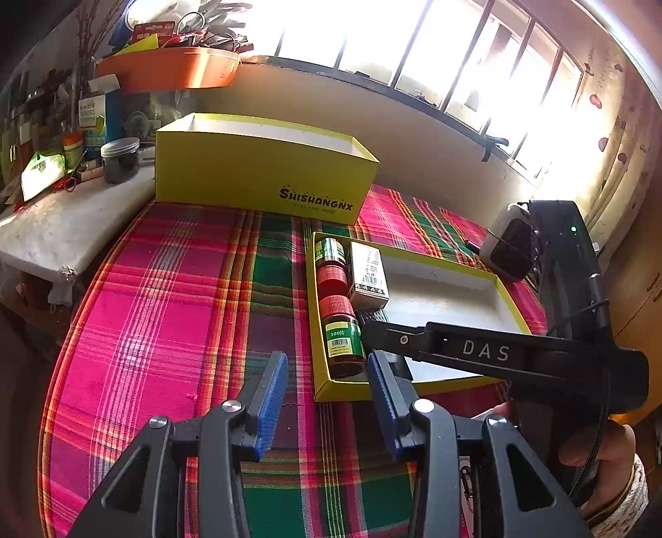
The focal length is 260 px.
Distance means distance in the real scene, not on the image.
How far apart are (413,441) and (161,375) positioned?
15.5cm

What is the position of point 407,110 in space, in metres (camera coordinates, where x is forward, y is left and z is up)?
(0.467, -0.186, 0.424)

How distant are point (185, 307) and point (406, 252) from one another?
8.86 inches

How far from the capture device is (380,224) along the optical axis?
36.1 centimetres

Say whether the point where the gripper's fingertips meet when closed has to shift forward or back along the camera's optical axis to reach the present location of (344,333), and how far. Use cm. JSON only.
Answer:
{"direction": "forward", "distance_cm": 3.6}

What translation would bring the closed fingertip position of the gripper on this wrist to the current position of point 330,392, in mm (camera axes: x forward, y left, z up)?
(19, -1, -28)

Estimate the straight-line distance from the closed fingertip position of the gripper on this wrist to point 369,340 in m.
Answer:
0.046

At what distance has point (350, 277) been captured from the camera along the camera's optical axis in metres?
0.215

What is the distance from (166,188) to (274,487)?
1.061ft

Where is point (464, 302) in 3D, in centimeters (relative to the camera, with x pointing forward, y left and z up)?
(29.4, -17.5, -1.5)

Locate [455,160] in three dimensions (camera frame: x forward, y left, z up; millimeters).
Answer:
(541, -333, 341)

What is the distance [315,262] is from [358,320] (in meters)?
0.063

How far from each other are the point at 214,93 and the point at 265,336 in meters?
0.556

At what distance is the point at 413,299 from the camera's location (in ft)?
0.869

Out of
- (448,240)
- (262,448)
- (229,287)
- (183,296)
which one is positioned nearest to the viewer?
(262,448)

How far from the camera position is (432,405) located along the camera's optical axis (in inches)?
2.99

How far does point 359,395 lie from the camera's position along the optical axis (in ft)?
0.521

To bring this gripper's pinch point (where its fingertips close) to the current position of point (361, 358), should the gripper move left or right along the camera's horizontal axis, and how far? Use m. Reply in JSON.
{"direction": "right", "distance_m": 0.022}

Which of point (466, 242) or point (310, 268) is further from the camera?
point (466, 242)

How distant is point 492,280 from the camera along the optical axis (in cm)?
31.7

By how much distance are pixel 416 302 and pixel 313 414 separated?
16.6 cm

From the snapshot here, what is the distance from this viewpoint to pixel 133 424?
0.351 ft

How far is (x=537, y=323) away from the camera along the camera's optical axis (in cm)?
34.0

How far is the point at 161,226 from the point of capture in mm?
228

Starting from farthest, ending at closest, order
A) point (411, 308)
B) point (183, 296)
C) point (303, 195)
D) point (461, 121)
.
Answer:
1. point (461, 121)
2. point (303, 195)
3. point (411, 308)
4. point (183, 296)

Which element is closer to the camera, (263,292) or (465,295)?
(263,292)

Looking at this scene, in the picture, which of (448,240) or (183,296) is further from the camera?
(448,240)
